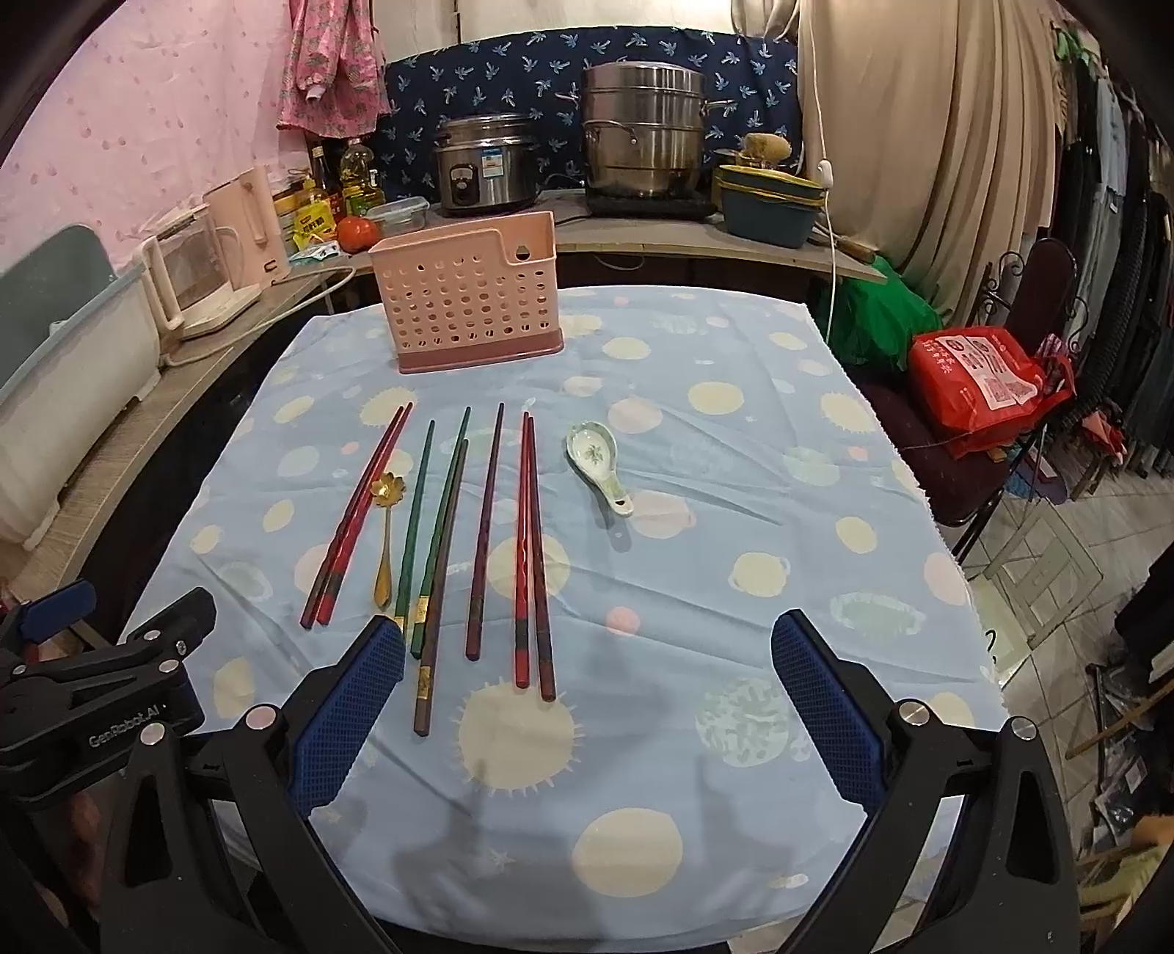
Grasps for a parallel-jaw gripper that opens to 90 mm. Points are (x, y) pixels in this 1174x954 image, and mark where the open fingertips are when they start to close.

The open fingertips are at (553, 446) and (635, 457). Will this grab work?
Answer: Yes

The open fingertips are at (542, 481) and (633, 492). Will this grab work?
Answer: No

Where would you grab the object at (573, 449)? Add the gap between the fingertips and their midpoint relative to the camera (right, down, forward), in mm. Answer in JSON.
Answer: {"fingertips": [[554, 465], [630, 467]], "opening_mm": 58, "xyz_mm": [2, -20, 342]}

